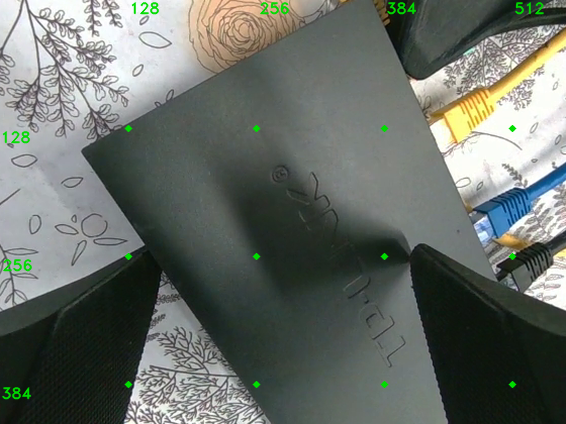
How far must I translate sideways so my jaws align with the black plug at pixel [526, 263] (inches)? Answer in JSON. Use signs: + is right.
{"right_in": 3.9}
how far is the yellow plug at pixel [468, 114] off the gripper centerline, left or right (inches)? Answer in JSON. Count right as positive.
{"right_in": 2.7}
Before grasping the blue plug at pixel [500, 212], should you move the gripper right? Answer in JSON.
{"estimate": true}
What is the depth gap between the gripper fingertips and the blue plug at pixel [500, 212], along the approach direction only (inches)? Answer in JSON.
{"estimate_in": 1.0}
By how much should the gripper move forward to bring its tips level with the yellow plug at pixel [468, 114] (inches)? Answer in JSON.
{"estimate_in": 1.8}
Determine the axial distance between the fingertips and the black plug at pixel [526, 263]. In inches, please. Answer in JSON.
{"estimate_in": 0.5}
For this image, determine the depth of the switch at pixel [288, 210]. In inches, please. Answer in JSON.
{"estimate_in": 5.4}
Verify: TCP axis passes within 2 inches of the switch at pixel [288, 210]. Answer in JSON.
{"estimate": true}
